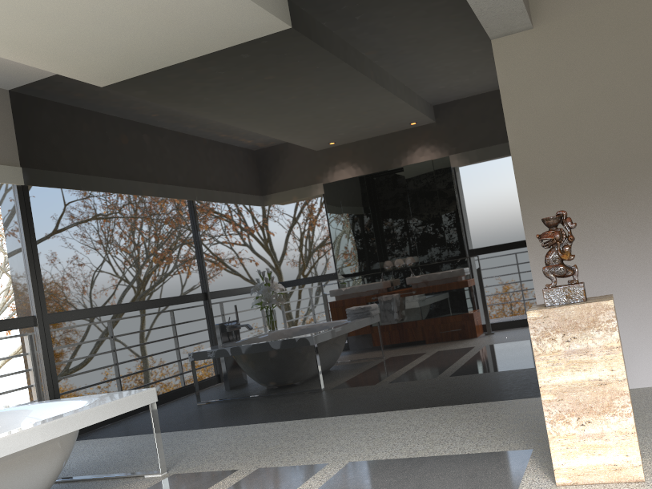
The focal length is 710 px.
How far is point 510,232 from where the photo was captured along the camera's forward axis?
4.55 meters

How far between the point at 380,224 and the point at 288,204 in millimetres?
707

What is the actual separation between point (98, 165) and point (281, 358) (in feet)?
7.15

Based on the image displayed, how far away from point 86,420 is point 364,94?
276 cm

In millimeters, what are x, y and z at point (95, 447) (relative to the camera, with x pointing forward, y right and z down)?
(5412, -1753, 1547)

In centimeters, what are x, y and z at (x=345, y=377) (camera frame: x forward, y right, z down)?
(499, 14, 94)

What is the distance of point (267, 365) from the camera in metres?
5.22

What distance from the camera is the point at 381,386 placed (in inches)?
192

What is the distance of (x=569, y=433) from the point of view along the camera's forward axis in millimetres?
2735

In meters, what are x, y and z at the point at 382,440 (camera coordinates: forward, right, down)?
(4.04, 0.32, 1.12)

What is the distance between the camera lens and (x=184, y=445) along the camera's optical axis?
16.1 ft

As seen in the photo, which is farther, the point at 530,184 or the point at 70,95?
the point at 70,95

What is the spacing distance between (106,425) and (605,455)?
4250 mm

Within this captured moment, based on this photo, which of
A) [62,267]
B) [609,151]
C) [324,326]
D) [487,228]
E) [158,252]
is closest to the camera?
[609,151]

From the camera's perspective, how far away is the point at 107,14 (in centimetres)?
441

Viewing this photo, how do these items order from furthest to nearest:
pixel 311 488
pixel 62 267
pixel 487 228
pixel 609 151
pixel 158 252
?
pixel 62 267, pixel 158 252, pixel 487 228, pixel 609 151, pixel 311 488

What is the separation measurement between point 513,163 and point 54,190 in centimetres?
372

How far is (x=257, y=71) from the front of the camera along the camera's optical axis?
5226 mm

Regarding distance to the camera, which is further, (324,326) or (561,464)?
(324,326)

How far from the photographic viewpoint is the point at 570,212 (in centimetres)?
441

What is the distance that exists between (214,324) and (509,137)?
254 cm

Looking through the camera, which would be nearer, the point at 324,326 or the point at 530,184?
the point at 530,184

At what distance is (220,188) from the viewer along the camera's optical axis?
535 cm
